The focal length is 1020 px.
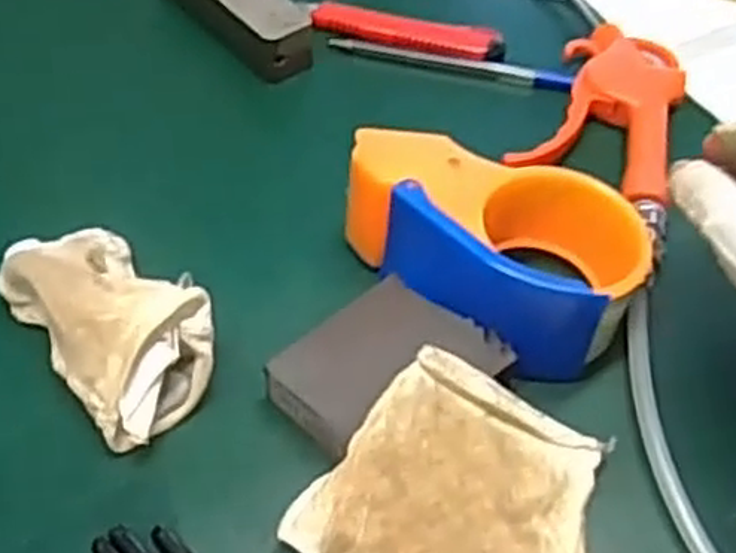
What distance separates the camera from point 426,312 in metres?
0.444

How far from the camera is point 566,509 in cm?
39.8

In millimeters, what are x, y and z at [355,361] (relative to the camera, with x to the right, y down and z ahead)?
(-5, 36, 428)

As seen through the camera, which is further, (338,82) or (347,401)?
(338,82)

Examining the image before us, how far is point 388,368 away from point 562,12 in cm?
31.5

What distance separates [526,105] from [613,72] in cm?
5.0

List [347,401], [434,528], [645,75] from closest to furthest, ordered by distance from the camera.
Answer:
[434,528] → [347,401] → [645,75]

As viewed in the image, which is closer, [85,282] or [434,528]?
[434,528]

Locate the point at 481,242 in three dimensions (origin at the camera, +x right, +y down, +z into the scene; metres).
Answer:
(0.047, -0.014, 0.425)

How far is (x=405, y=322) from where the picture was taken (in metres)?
0.442

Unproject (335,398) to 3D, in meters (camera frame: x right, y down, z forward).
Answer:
(-0.013, 0.050, 0.415)

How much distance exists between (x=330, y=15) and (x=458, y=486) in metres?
0.327

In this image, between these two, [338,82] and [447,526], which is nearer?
[447,526]

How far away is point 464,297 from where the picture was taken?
0.440 m

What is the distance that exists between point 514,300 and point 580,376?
0.158 ft

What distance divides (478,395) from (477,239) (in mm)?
65

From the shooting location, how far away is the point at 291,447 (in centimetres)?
42.9

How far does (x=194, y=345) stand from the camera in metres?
0.427

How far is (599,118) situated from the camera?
1.826 ft

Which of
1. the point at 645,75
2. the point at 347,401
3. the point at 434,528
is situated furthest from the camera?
the point at 645,75

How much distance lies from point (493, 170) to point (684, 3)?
0.879ft

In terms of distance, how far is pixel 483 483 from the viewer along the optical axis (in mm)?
392

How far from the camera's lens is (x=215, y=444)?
0.429 m
